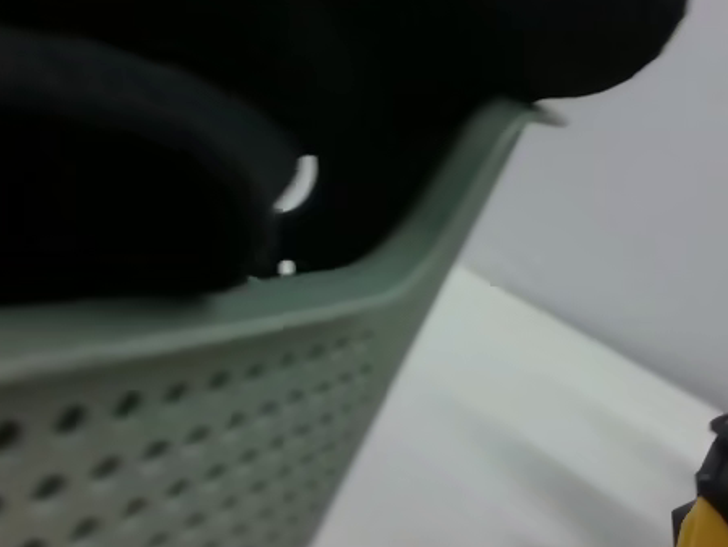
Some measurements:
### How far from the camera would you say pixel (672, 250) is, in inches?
32.4 inches

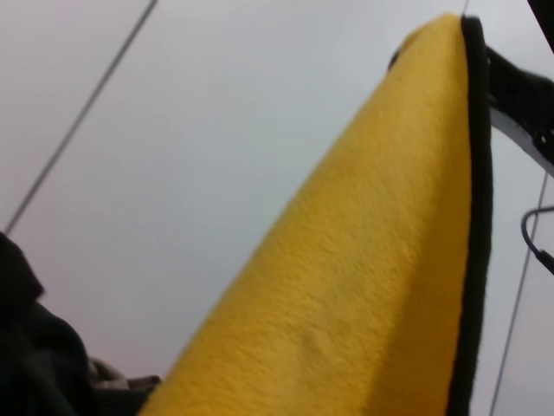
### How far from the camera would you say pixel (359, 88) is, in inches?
26.0 inches

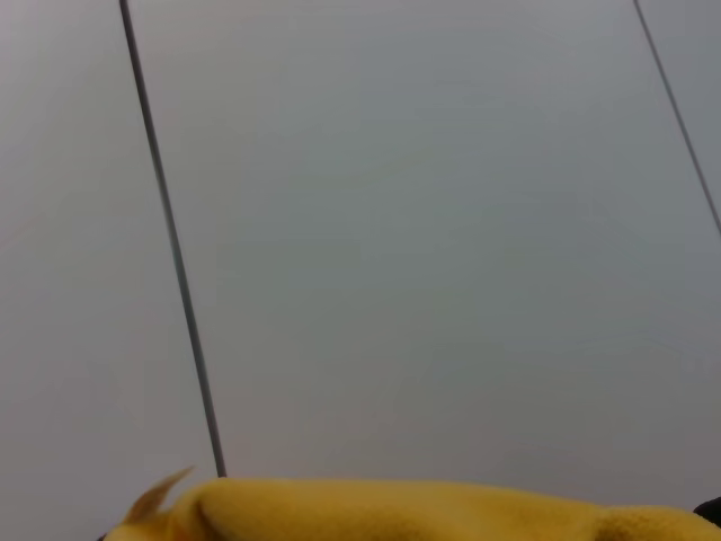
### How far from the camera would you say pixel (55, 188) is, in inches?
13.5 inches

